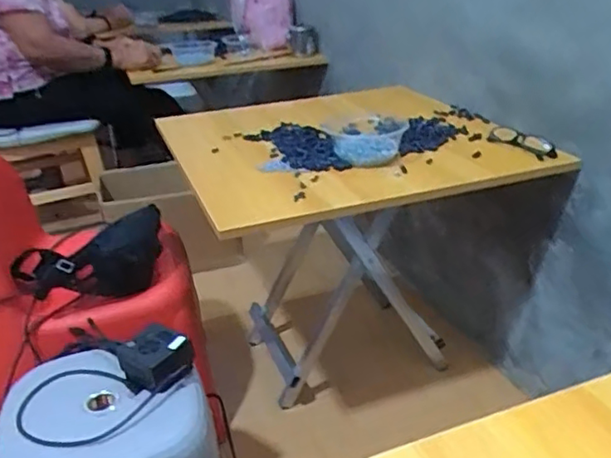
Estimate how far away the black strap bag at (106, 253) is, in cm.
101.8
